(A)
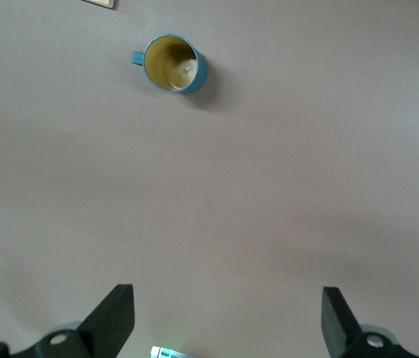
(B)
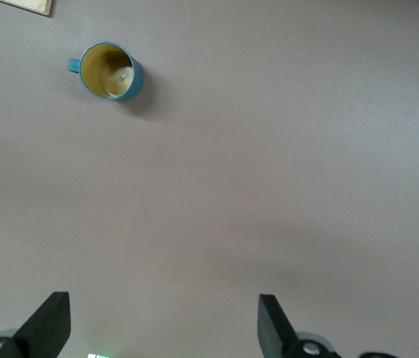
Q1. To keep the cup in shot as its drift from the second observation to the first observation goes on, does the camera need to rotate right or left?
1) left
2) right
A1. 2

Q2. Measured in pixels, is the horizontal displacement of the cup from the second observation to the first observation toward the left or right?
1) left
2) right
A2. 2

